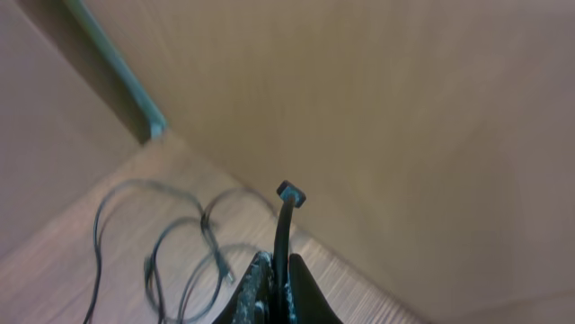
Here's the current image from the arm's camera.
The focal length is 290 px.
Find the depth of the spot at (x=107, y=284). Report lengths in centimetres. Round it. It's about 47 centimetres away.
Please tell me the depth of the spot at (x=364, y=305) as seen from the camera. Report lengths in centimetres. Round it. Depth: 41 centimetres.
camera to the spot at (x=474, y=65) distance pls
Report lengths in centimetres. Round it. 11 centimetres from the camera.
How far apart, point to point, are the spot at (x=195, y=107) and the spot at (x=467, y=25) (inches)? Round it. roughly 14 inches
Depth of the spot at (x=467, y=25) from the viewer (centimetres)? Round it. Close to 10 centimetres.
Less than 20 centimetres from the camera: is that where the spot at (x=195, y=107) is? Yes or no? no
